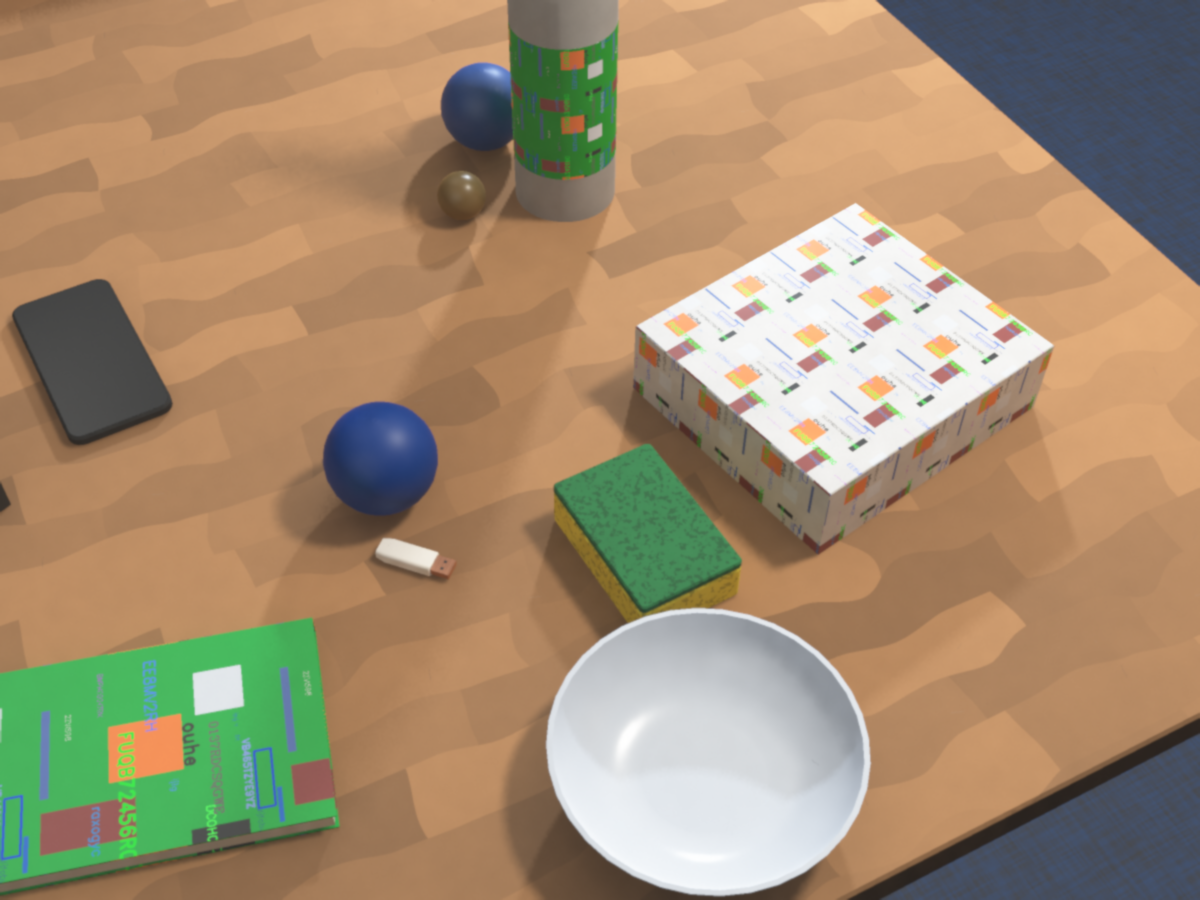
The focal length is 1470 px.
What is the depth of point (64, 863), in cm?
75.1
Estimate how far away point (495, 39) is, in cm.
125.7
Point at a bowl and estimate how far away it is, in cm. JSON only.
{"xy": [708, 751], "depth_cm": 80.7}
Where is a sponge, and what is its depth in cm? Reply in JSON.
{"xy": [645, 536], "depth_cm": 86.6}
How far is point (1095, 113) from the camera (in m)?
2.61
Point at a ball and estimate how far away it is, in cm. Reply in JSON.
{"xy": [461, 195], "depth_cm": 107.6}
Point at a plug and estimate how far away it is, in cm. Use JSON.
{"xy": [415, 558], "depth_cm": 88.6}
